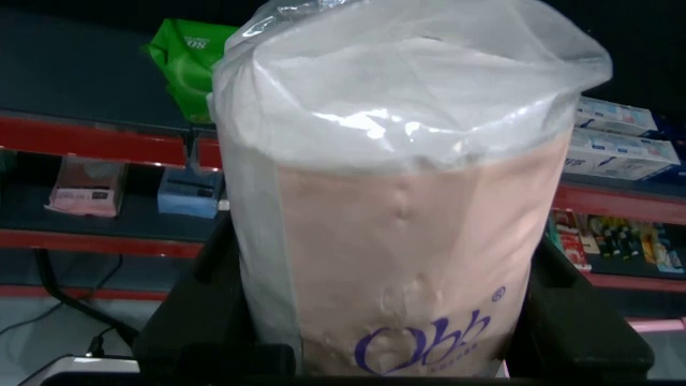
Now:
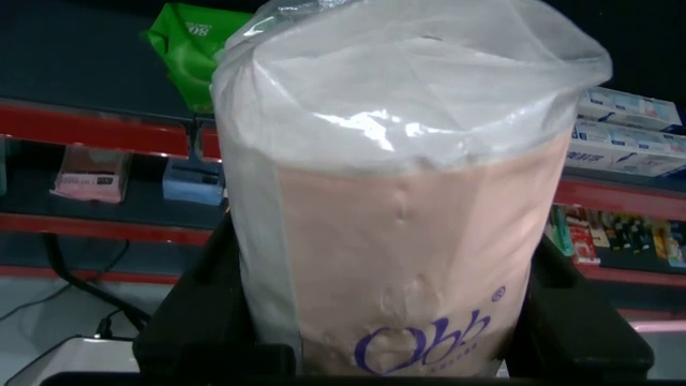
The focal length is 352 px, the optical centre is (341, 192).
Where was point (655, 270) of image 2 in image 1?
[645, 275]
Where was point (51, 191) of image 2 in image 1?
[46, 206]
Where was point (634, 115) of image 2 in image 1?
[612, 121]
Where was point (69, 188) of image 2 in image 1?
[63, 203]
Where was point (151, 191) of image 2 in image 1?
[146, 205]
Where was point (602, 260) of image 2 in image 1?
[593, 266]
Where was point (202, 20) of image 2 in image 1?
[199, 35]
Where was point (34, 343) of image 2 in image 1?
[22, 366]
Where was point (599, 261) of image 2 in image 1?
[590, 267]
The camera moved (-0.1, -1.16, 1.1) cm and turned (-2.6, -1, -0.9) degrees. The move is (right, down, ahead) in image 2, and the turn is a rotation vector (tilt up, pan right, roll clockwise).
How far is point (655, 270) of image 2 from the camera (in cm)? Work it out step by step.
Match in image 1: (645, 275)
Lens distortion: small
Without the rotation = (645, 275) rotated by (2.6, 1, 0.9) degrees = (652, 264)
Parallax in y = 264 − 270 = -6 px, too small to triangulate
Depth ≈ 91.9 cm
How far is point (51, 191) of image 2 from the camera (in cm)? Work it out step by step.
Match in image 1: (46, 206)
Lens distortion: small
Without the rotation = (46, 206) rotated by (2.6, 1, 0.9) degrees = (56, 185)
Parallax in y = 185 − 191 = -6 px, too small to triangulate
Depth ≈ 69.4 cm
